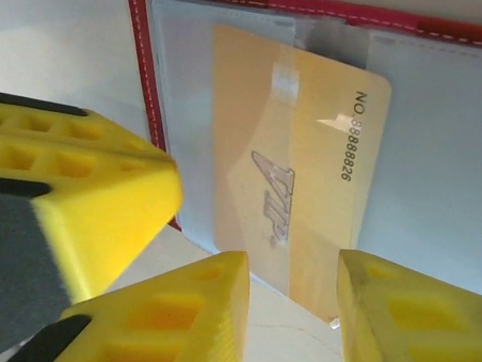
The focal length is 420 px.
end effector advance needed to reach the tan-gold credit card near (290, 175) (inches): 1.3
